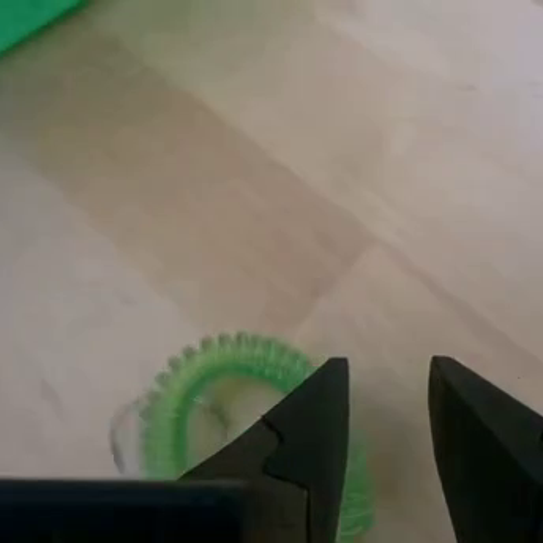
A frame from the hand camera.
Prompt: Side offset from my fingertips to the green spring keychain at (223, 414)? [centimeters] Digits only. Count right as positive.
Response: -3.9

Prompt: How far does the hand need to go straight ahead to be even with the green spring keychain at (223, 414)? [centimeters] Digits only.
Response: 0.6

